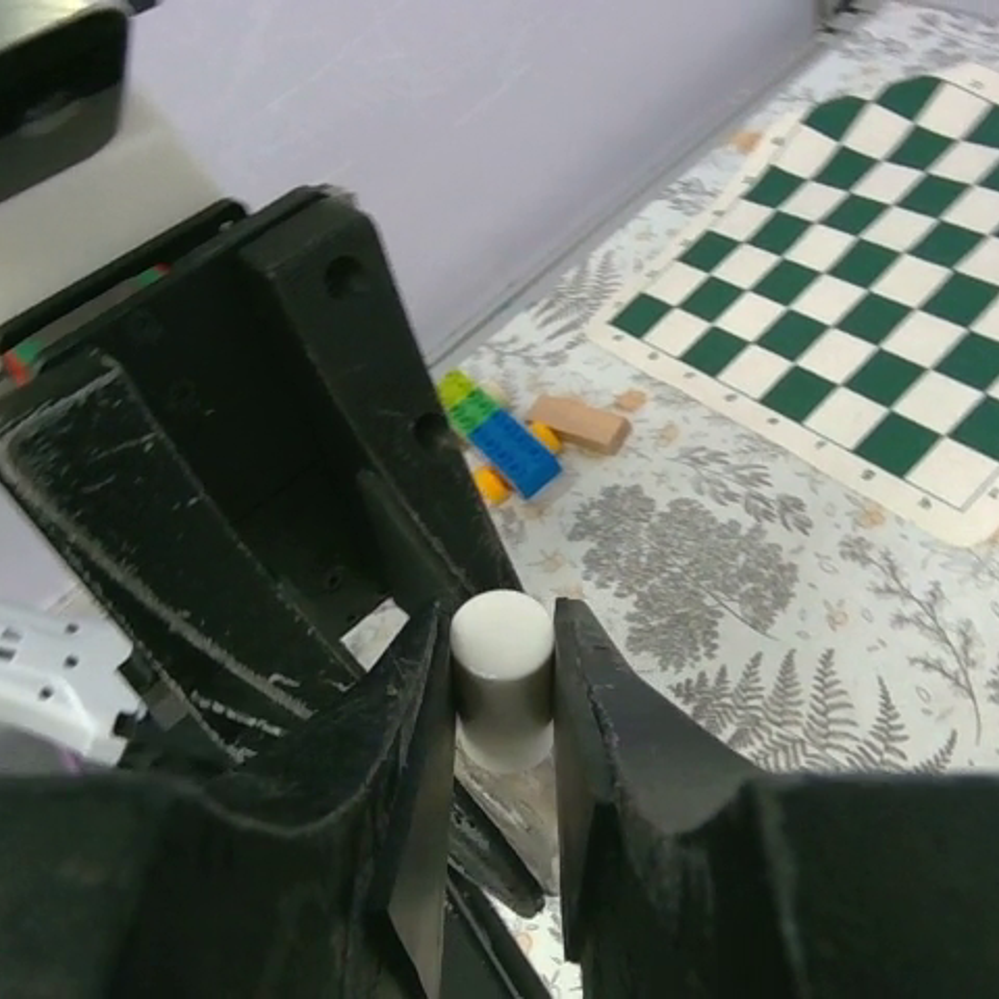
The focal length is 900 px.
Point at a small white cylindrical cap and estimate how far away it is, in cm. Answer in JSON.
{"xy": [502, 625], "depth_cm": 13.0}
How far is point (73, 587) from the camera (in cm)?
76.4
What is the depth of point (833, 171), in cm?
67.3
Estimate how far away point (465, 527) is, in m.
0.167
